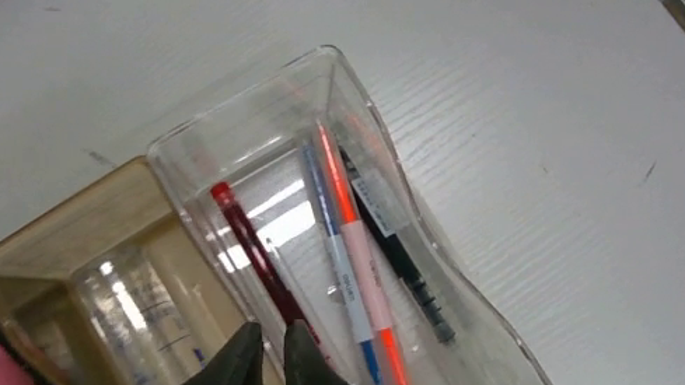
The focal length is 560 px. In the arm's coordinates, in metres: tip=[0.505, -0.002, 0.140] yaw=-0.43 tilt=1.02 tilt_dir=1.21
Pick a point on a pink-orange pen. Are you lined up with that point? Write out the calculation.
Pink-orange pen: pixel (352, 226)
Going straight down, the gripper lands at: (309, 335)
Gap right in the image ≈ 0.021 m
Gap up in the image ≈ 0.048 m
Image right, in the arm's axes = (cos(yaw), sin(yaw)) = (cos(-0.43), sin(-0.43)) = (0.909, -0.417)
Image up, in the arm's axes = (-sin(yaw), cos(yaw)) = (0.417, 0.909)
Move = gap right * image right + gap up * image up = 0.021 * (0.909, -0.417) + 0.048 * (0.417, 0.909) = (0.039, 0.035) m
Target = tip + move = (0.505, -0.002) + (0.039, 0.035) = (0.544, 0.033) m
Length of the move = sqrt(0.039^2 + 0.035^2) = 0.052 m
Lined up (within 0.02 m)? 0.052 >= 0.02, so no
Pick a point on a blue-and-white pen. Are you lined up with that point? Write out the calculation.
Blue-and-white pen: pixel (362, 328)
Going straight down, the gripper lands at: (309, 335)
Gap right in the image ≈ 0.024 m
Gap up in the image ≈ 0.003 m
Image right, in the arm's axes = (cos(yaw), sin(yaw)) = (cos(-0.43), sin(-0.43)) = (0.909, -0.417)
Image up, in the arm's axes = (-sin(yaw), cos(yaw)) = (0.417, 0.909)
Move = gap right * image right + gap up * image up = 0.024 * (0.909, -0.417) + 0.003 * (0.417, 0.909) = (0.023, -0.007) m
Target = tip + move = (0.505, -0.002) + (0.023, -0.007) = (0.528, -0.009) m
Length of the move = sqrt(0.023^2 + (-0.007)^2) = 0.024 m
Lined up (within 0.02 m)? 0.024 >= 0.02, so no
